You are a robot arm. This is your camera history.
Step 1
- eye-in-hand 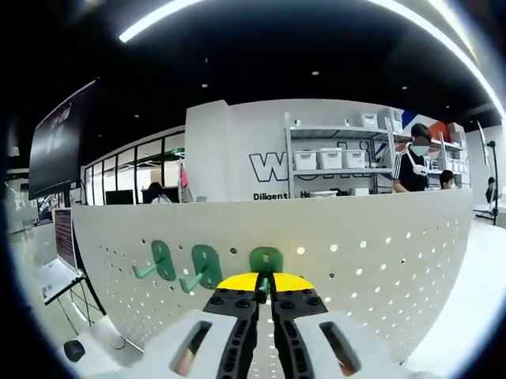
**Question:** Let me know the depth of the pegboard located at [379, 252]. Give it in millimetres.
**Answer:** 108 mm.

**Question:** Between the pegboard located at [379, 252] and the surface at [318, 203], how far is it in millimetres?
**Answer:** 73 mm.

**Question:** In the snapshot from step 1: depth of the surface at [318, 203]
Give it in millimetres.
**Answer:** 112 mm.

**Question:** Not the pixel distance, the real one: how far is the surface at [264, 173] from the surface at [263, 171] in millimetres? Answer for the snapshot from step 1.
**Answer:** 39 mm.

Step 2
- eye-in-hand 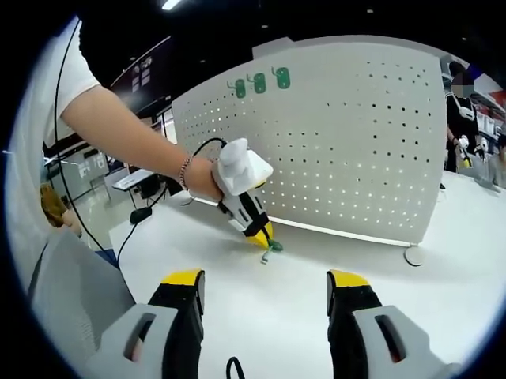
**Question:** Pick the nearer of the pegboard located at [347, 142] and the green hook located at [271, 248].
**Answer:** The pegboard.

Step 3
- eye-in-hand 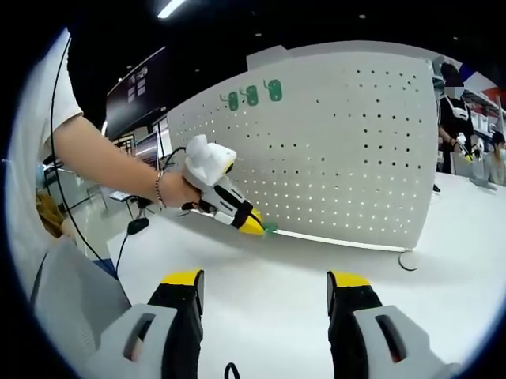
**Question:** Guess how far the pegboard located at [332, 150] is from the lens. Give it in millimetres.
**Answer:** 264 mm.

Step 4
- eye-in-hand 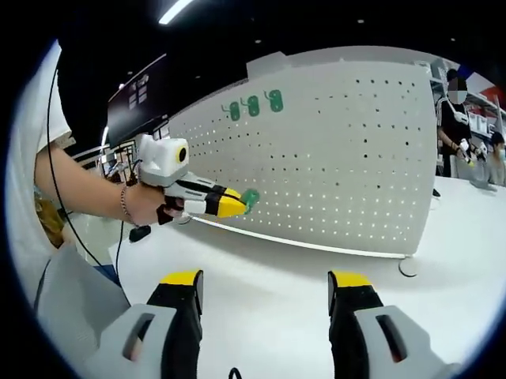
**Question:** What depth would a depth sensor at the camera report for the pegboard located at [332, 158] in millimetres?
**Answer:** 270 mm.

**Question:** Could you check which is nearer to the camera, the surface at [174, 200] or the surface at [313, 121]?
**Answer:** The surface at [174, 200].

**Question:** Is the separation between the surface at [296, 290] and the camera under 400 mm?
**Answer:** Yes.

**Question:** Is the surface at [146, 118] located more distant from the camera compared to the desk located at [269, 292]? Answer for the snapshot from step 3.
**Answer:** Yes.

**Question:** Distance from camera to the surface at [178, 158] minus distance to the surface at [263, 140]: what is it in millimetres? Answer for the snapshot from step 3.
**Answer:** 189 mm.

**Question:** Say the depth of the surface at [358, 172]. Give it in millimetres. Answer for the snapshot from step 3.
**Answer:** 253 mm.

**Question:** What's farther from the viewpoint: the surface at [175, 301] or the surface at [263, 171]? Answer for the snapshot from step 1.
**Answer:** The surface at [263, 171].

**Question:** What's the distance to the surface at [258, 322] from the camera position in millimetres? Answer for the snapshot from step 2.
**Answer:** 177 mm.

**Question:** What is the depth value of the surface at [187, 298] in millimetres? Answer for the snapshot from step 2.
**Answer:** 69 mm.

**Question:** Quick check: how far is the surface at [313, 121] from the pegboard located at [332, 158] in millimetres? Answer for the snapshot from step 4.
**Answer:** 72 mm.

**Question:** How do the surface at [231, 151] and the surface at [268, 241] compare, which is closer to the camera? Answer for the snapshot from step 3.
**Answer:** The surface at [231, 151].

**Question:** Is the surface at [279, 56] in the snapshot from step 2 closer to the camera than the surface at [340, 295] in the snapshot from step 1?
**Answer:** No.

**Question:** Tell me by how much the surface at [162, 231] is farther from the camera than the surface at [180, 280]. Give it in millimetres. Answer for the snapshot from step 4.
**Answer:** 435 mm.

